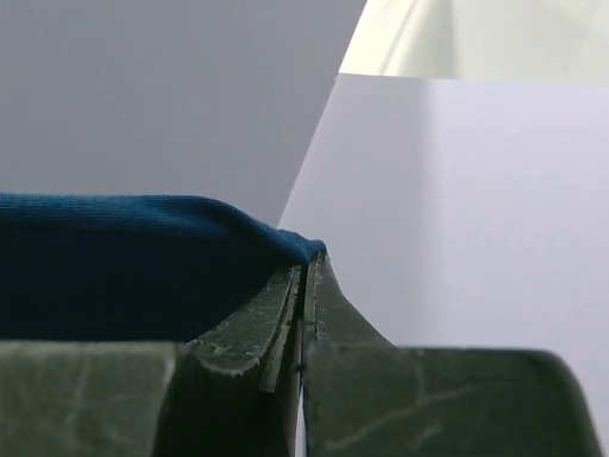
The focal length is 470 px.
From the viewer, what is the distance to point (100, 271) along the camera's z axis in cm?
14.1

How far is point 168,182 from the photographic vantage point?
77.3 centimetres

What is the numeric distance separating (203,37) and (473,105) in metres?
0.427

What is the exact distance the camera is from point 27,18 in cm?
62.4

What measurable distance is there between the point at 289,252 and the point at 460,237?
0.509m

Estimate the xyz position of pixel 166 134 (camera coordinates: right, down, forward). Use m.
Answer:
(-0.220, -0.151, 0.748)

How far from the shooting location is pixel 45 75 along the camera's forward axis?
65.3 cm

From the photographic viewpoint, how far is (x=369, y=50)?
88.7cm

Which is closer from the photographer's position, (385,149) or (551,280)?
(551,280)

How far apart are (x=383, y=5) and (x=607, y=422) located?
30.26 inches

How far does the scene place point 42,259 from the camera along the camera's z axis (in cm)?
14.0

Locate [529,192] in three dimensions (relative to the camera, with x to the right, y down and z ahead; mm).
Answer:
(274, -44, 554)

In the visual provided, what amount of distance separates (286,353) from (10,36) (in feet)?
2.394

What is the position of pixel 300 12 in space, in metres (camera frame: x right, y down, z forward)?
(-0.007, -0.368, 0.775)

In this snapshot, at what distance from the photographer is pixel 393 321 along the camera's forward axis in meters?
0.629

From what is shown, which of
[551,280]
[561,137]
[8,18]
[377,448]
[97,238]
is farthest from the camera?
[8,18]

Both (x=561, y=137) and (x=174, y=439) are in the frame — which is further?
(x=561, y=137)

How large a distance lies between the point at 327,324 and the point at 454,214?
1.849 ft

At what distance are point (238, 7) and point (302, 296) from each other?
72.7 centimetres

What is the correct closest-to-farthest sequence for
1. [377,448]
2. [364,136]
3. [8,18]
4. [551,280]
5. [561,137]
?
[377,448], [551,280], [561,137], [8,18], [364,136]

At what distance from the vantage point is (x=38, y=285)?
0.146 m

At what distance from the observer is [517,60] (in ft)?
2.193

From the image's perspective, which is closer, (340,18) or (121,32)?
(121,32)
